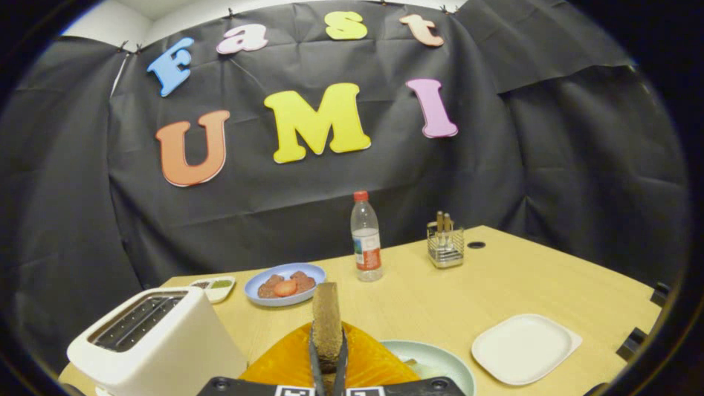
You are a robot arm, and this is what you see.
measured depth of the orange plate at (x=369, y=365) (centimeters):
7.9
foreground pick, the spot at pixel (x=328, y=271) vs the spot at pixel (x=184, y=114):
spot at pixel (x=328, y=271)
viewer distance to the spot at pixel (x=212, y=56) (centimeters):
73.2
